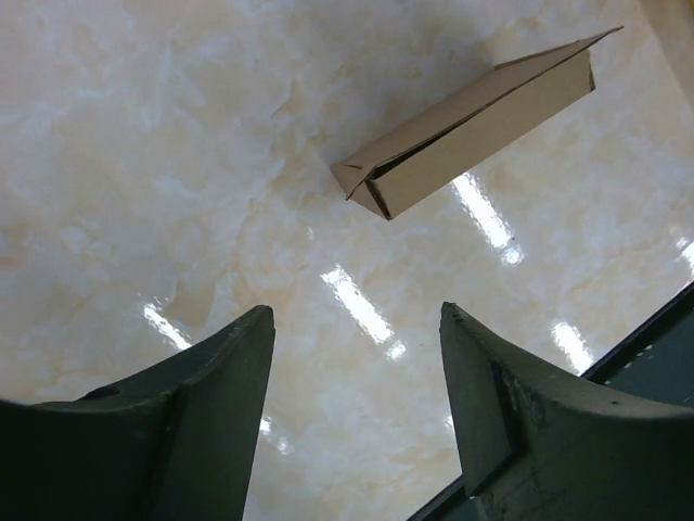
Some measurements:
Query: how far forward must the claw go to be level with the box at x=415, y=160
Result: 8.5cm
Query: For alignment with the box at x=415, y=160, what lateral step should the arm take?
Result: right 2.8cm
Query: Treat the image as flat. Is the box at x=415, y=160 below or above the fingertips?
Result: above
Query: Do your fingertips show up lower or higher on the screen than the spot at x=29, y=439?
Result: higher
